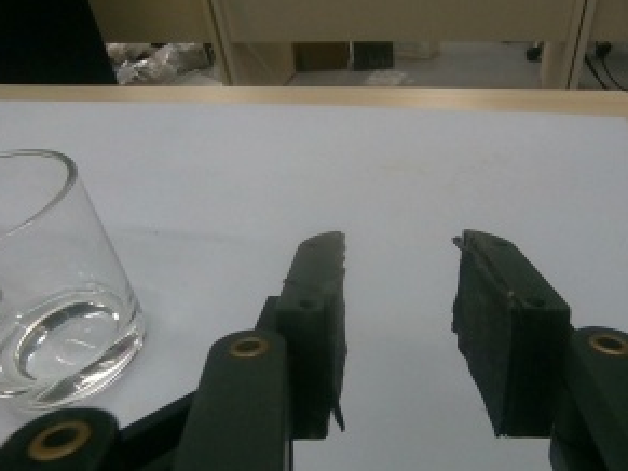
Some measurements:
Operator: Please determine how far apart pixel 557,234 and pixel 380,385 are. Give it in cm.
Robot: 13.1 centimeters.
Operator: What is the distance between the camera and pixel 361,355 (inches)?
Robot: 7.9 inches.
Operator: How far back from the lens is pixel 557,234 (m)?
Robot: 0.240 meters.
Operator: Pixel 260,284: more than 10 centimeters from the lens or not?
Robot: Yes.
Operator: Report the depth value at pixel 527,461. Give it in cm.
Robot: 15.5 centimeters.
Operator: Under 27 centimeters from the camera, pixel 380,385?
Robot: Yes.
